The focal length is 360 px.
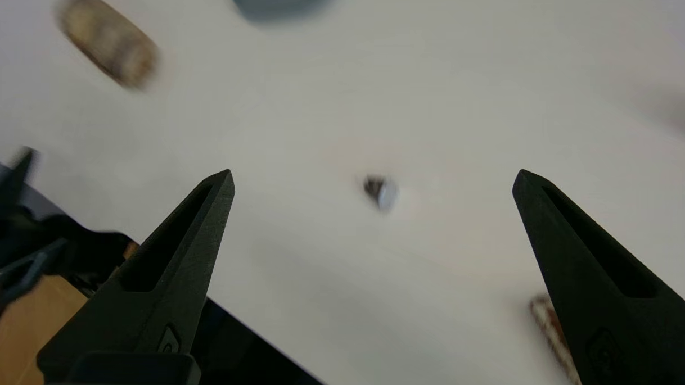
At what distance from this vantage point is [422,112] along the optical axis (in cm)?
40.0

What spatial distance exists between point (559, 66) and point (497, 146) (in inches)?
4.36

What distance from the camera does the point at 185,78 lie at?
0.453 metres

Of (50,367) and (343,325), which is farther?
(343,325)

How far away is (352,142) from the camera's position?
15.87 inches

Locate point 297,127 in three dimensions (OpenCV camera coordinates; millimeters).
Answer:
(-52, -74, 416)

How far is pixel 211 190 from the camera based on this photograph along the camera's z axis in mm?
110

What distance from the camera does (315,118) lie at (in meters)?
0.416

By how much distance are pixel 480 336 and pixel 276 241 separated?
22.2 centimetres

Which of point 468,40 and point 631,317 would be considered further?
point 468,40

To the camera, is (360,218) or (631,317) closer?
(631,317)

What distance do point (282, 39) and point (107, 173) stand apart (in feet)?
0.875

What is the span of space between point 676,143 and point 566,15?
0.172 metres

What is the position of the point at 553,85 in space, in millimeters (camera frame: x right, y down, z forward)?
(221, -113, 382)

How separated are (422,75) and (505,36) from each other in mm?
101

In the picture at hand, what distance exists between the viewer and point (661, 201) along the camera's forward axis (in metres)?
0.338

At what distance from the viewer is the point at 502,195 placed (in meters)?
0.366

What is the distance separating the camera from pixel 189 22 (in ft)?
1.555

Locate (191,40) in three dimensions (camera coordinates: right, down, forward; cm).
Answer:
(-19.5, -19.6, 46.6)

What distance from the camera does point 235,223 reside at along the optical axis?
401mm

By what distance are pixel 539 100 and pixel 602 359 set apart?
36.2cm
